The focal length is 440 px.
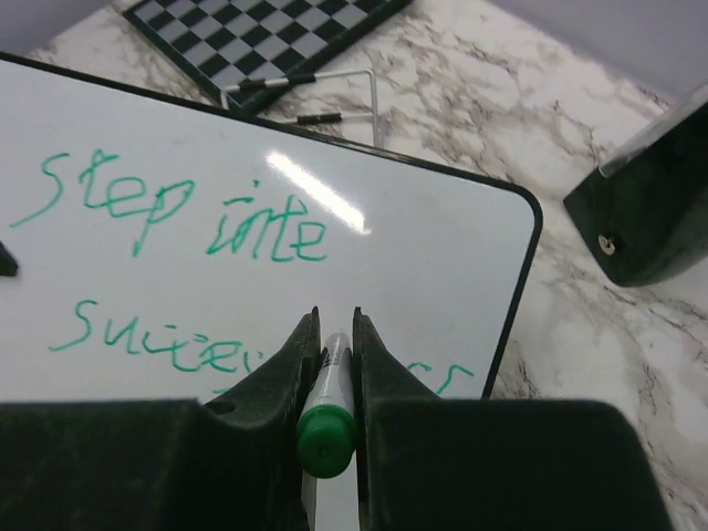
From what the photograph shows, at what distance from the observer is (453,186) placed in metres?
0.296

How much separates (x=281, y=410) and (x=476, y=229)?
0.816 feet

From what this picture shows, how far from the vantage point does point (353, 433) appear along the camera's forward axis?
0.262 feet

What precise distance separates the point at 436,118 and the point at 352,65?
14.4cm

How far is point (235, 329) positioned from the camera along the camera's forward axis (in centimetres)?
31.9

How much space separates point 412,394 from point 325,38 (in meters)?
0.580

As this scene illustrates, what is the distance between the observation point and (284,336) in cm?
32.0

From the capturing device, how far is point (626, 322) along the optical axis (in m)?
0.385

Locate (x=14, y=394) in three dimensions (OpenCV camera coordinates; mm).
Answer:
(-259, 96, 325)

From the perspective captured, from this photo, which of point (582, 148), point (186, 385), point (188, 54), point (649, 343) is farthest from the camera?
point (188, 54)

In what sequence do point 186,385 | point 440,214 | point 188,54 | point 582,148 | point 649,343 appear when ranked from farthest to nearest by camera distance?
1. point 188,54
2. point 582,148
3. point 649,343
4. point 186,385
5. point 440,214

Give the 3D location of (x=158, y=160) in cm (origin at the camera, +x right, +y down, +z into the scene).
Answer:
(-13.9, -7.5, 30.2)

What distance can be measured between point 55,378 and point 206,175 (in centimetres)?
19.3

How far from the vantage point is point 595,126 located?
0.478m

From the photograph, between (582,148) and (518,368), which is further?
(582,148)

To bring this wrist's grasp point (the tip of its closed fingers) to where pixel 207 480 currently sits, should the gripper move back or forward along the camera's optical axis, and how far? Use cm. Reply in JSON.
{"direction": "back", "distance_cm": 10.4}

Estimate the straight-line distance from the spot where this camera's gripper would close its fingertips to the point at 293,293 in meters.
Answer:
0.171

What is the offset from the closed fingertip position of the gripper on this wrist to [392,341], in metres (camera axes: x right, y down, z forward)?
(0.032, 0.034, 0.170)

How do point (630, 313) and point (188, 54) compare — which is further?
point (188, 54)

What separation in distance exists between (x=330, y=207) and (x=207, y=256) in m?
0.096

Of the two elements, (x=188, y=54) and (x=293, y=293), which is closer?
(x=293, y=293)

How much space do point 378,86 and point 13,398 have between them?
0.486m

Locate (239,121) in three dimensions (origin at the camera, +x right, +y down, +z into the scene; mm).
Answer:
(-82, -103, 303)

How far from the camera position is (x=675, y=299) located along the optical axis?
388 millimetres

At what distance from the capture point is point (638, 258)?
14.19 inches

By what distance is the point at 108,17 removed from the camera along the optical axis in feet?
2.226

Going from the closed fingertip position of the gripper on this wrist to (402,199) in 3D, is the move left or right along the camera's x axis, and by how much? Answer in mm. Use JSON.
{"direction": "right", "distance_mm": 37}
